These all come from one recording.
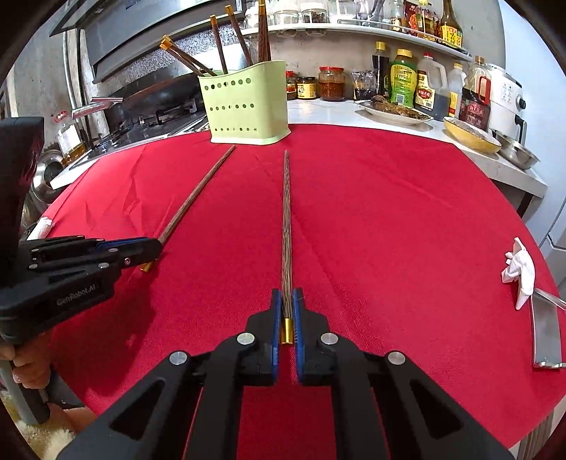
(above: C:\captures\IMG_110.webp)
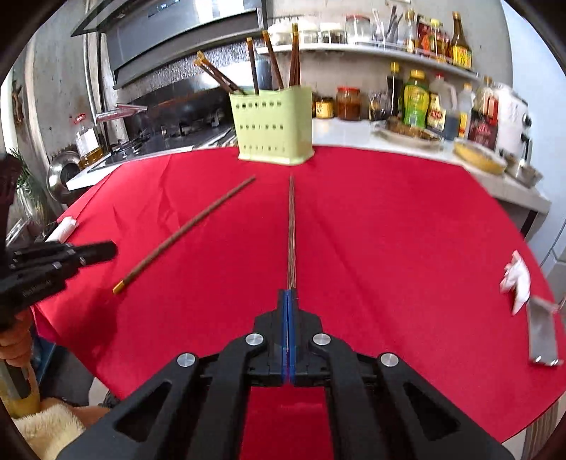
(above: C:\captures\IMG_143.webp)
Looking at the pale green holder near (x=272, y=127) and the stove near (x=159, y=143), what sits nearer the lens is the pale green holder.
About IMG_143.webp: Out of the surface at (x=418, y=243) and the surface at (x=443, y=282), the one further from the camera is the surface at (x=418, y=243).
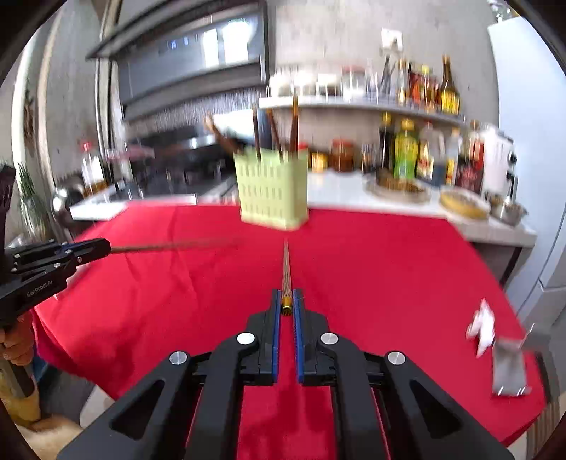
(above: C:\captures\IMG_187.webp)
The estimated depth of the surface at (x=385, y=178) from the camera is 24 inches.
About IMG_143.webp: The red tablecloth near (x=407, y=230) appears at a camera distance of 8 inches.
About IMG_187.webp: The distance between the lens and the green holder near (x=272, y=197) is 16 inches.
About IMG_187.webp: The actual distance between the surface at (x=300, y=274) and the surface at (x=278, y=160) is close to 8 inches.
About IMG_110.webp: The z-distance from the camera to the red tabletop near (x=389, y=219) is 7 inches.
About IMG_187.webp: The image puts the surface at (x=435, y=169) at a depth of 26 inches.
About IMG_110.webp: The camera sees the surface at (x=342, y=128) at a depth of 14 inches.
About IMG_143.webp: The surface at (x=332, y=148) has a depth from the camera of 16 inches.
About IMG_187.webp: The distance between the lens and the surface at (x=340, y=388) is 2 inches.
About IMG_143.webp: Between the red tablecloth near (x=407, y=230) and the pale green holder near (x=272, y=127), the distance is 10 inches.
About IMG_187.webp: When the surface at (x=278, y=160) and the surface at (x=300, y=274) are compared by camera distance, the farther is the surface at (x=278, y=160).
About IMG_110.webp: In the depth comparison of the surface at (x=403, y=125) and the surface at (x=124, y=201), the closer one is the surface at (x=124, y=201).
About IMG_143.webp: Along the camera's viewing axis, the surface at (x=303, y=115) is 13 inches out.
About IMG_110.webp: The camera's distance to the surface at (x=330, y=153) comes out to 11 inches.
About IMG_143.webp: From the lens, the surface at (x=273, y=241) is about 8 inches away.
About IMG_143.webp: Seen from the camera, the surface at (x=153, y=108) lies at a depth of 19 inches.
